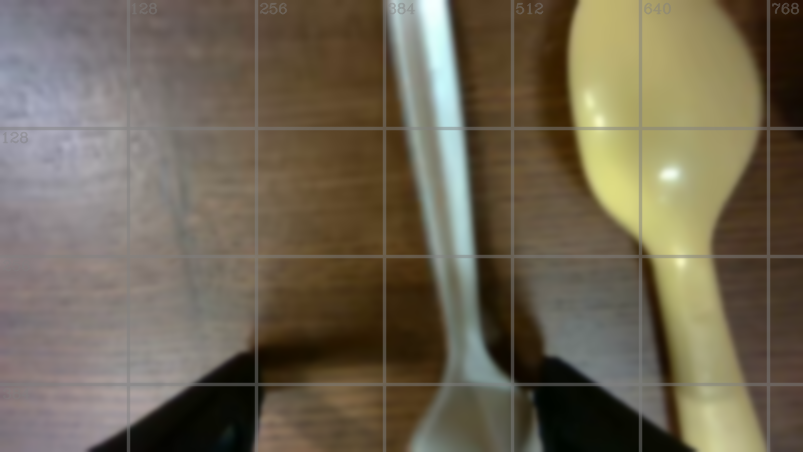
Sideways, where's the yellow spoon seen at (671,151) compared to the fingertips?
5.1 cm right.
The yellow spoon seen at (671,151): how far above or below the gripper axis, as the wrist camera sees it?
5.2 cm up.
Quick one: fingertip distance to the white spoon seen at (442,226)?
3.7 cm.
